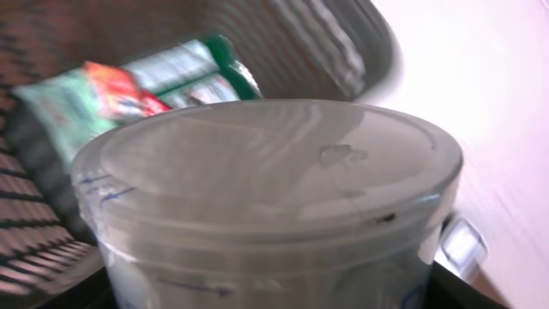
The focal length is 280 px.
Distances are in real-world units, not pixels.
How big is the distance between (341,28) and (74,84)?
35.9 cm

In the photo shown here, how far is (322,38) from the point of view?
36.8 cm

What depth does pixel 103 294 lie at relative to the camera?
0.06 meters

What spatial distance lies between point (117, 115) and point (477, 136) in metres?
0.59

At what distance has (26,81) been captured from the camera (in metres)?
0.35

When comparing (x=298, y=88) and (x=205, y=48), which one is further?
(x=205, y=48)

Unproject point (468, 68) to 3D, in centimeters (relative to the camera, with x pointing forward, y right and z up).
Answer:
(44.6, 31.1, 14.0)

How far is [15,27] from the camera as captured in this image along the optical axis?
0.959 feet

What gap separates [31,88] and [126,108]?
0.368 ft

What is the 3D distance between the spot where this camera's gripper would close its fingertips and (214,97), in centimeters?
41.4

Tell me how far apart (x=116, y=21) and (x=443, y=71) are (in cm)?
51.1

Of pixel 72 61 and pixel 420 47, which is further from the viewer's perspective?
pixel 420 47

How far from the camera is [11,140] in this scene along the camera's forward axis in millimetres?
352

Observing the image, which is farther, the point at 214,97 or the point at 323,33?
the point at 214,97

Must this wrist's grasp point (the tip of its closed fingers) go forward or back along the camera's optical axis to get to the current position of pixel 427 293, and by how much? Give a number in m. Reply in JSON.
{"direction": "back", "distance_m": 0.028}

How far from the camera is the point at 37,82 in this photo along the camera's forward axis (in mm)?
362

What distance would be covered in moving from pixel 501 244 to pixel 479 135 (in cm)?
27.2

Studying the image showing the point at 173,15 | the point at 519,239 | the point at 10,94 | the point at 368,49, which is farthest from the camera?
the point at 519,239

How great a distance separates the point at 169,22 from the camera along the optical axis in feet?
1.42

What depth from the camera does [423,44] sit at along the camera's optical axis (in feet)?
1.55

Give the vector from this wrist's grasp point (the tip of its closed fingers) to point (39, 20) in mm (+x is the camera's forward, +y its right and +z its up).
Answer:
(207, -258, 181)

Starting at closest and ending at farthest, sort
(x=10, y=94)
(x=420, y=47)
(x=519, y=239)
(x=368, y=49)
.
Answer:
(x=368, y=49) < (x=10, y=94) < (x=420, y=47) < (x=519, y=239)

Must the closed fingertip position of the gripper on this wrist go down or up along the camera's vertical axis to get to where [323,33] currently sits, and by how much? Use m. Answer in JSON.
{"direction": "up", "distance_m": 0.192}

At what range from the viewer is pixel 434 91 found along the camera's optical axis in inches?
19.80

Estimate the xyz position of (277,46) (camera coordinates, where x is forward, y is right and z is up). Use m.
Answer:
(0.432, 0.002, 0.168)

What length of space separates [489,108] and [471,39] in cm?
11.8

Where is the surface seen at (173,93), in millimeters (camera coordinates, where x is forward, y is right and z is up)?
(445, -164, 97)
